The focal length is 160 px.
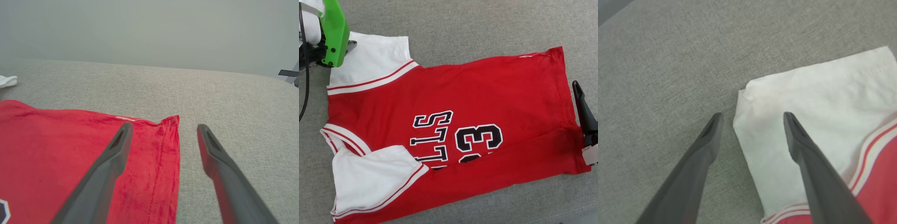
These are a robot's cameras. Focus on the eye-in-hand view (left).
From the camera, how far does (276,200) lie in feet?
0.52

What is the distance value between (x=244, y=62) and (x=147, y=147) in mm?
500

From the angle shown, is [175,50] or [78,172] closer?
[78,172]

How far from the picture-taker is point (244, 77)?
352 mm

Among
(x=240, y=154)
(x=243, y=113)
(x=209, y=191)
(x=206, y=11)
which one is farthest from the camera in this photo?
(x=206, y=11)

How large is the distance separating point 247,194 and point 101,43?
60.9 cm

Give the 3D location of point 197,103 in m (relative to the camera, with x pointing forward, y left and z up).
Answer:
(0.266, -0.079, 0.013)

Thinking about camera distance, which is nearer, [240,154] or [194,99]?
[240,154]

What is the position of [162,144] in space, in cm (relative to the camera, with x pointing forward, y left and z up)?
(19.0, -1.5, -3.9)

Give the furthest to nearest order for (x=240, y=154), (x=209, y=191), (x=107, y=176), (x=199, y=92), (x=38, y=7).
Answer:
1. (x=38, y=7)
2. (x=199, y=92)
3. (x=240, y=154)
4. (x=209, y=191)
5. (x=107, y=176)

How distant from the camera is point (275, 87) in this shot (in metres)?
0.33

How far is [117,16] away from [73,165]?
1.550ft

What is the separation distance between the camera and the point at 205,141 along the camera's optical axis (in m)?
0.09

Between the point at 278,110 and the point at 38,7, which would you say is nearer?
the point at 278,110

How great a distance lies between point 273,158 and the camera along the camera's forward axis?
0.19 metres

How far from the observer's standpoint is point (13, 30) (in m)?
0.59

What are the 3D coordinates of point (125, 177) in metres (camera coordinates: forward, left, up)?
(0.170, 0.026, -0.069)

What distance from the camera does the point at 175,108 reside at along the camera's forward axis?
0.26 metres

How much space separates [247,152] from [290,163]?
2.13 inches

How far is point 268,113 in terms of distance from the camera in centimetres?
25.6

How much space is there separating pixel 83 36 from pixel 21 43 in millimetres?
275

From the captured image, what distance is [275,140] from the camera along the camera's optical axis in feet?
0.70

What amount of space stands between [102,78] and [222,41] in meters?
0.39
